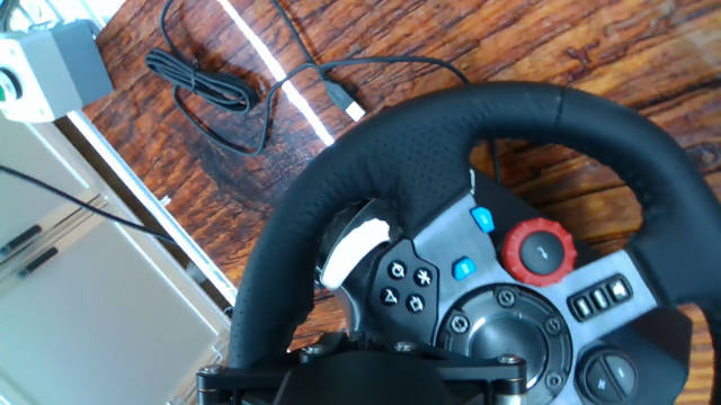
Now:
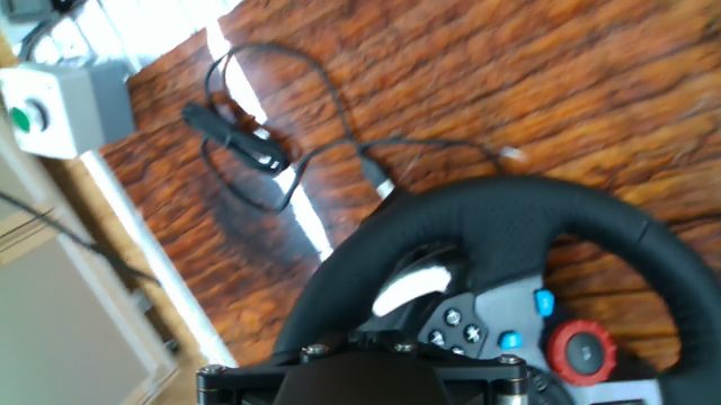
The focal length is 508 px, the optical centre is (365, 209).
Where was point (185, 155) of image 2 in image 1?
[163, 107]
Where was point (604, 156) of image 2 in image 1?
[572, 37]
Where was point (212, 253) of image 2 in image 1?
[209, 203]
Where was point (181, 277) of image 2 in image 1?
[186, 230]
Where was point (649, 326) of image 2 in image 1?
hidden
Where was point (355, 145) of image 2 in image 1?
[317, 69]
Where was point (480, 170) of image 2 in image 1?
[444, 76]
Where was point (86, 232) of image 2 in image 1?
[132, 214]
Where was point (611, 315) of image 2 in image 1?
[609, 212]
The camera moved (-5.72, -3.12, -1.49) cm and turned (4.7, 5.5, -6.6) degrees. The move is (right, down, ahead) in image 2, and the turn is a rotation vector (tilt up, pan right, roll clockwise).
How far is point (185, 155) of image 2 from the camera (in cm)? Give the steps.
In image 1: (163, 107)
Lens distortion: small
Corrected for the turn = (163, 107) rotated by (-4.7, -5.5, 6.6) degrees = (119, 120)
Shift in x = 119 - 185 = -66 px
Pixels from centre = 119 - 365 = -246 px
Depth = (focal length * move right - pixels from centre * move ahead) / shift = (508 * (-5.72) - (-246) * (-1.49)) / (-66) = (-2905.76 - 366.54) / (-66) = -3272.3 / (-66) = 49.6 cm
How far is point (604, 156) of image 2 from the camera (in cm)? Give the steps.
In image 1: (572, 37)
Lens distortion: small
Corrected for the turn = (572, 37) rotated by (-4.7, -5.5, 6.6) degrees = (528, 108)
Shift in x = 528 - 604 = -76 px
Pixels from centre = 528 - 365 = 163 px
Depth = (focal length * move right - pixels from centre * move ahead) / shift = (508 * (-5.72) - 163 * (-1.49)) / (-76) = (-2905.76 - (-242.87)) / (-76) = -2662.89 / (-76) = 35.0 cm
